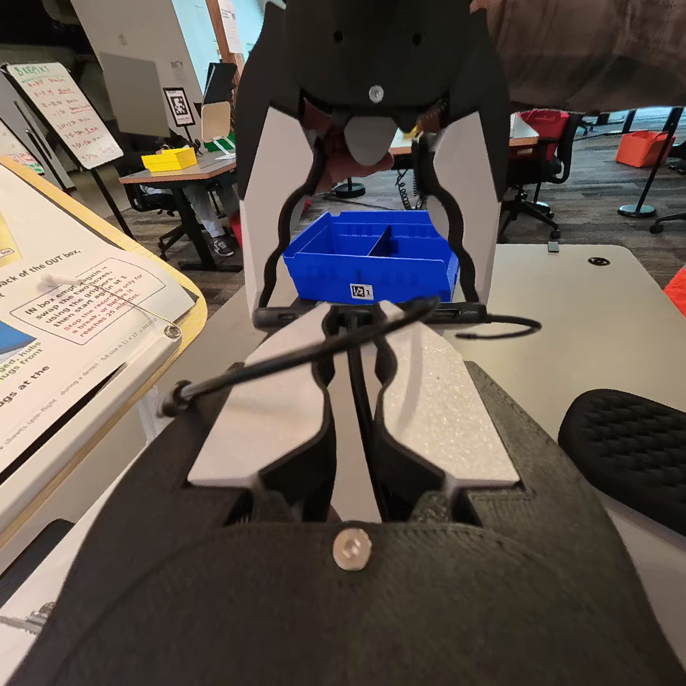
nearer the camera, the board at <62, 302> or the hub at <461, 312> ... The hub.
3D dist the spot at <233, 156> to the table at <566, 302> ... 256 cm.
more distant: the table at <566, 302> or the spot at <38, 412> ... The table at <566, 302>.
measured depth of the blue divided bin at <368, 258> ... 48 cm.
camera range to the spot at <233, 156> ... 233 cm.
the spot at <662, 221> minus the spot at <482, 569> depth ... 197 cm.
